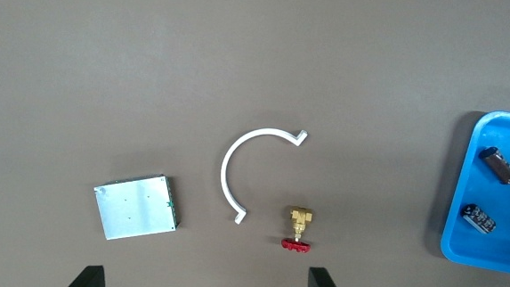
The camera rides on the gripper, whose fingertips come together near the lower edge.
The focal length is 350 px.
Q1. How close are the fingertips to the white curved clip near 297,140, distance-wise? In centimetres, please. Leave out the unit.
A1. 44.7

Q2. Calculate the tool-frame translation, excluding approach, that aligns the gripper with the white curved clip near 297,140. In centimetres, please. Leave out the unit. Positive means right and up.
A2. [12.7, 5.0]

